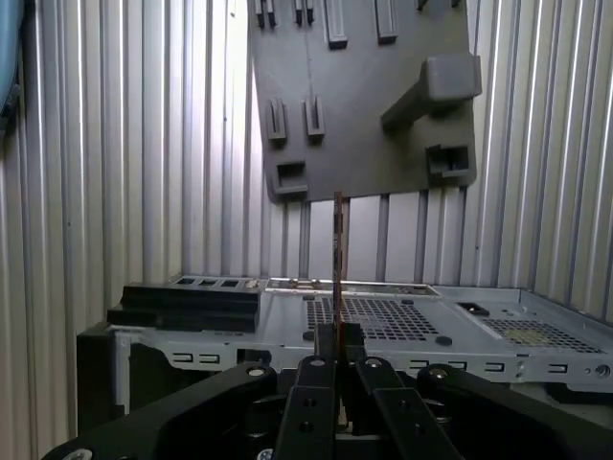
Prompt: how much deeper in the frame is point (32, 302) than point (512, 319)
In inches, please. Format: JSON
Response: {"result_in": 2.2}

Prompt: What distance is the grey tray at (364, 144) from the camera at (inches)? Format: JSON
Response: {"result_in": 14.3}

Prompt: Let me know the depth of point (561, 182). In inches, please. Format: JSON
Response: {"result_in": 14.8}

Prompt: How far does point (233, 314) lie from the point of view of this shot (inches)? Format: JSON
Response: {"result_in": 9.2}

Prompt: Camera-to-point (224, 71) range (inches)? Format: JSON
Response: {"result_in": 14.1}

